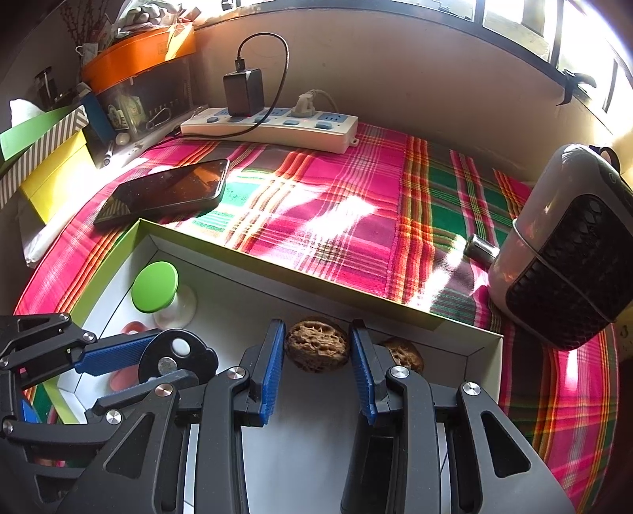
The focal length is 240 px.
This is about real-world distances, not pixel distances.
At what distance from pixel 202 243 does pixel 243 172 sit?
133 millimetres

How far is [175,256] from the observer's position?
0.162 meters

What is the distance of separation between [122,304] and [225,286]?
88 mm

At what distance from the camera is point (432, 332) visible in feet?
0.371

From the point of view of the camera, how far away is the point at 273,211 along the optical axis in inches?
7.59

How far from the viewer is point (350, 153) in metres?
0.261

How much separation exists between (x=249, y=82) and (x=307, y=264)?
25.6 centimetres

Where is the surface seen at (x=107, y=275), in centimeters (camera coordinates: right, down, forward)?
(-14.3, 0.7, 12.3)

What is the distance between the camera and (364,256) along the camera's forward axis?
0.554 feet

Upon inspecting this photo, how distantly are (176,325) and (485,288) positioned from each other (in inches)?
8.63

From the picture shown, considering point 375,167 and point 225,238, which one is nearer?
point 225,238

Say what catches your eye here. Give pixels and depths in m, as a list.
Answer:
- walnut [316,346]: 0.103 m

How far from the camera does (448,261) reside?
0.551ft

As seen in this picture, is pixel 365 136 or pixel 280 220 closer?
pixel 280 220

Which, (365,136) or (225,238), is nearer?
(225,238)

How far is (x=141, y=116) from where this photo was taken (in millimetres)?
313

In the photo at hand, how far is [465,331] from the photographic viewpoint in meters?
0.103

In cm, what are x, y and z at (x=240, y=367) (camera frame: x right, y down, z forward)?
(-2.7, 3.7, 8.1)
